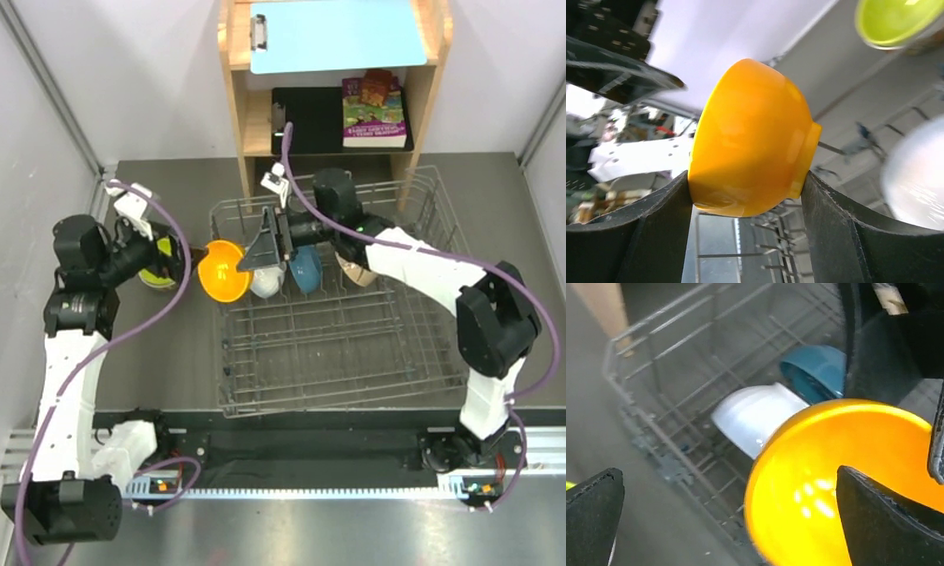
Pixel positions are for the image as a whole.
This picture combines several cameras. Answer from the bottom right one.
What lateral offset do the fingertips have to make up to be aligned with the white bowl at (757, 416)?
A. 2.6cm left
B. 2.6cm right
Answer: B
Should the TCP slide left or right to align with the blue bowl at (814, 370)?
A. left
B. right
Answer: B
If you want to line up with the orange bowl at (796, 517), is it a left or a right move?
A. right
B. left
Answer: A
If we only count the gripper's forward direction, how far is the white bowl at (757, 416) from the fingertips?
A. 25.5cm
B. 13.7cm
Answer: B
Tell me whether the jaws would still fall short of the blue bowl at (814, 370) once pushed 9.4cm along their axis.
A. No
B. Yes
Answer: B
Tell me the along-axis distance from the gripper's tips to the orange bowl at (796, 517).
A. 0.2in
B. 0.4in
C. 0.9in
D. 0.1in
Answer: C
